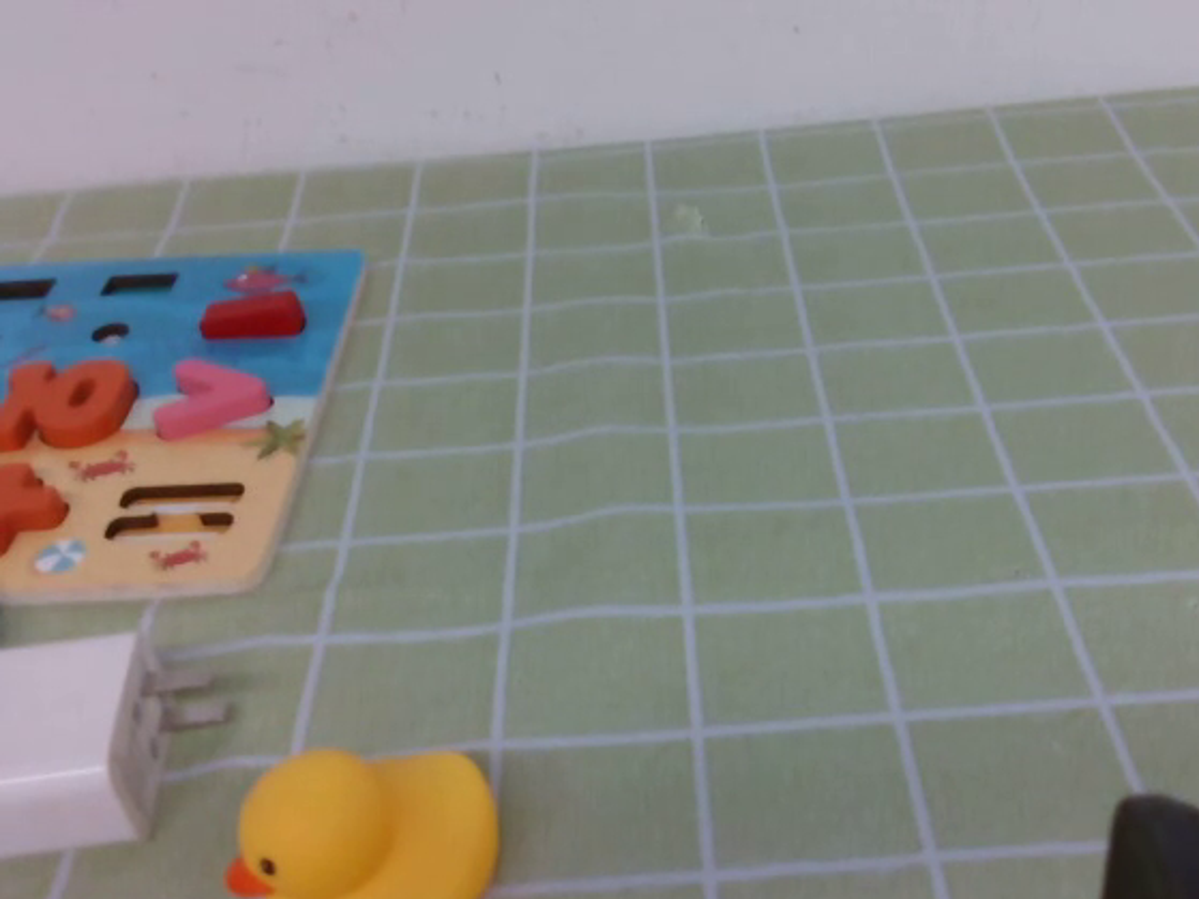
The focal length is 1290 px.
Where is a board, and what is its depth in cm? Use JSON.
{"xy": [168, 380], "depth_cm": 43.3}
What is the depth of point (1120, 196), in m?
0.514
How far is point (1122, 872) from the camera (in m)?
0.108
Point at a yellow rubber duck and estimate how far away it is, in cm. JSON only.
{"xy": [369, 857], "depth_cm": 26.5}
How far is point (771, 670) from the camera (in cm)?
33.8
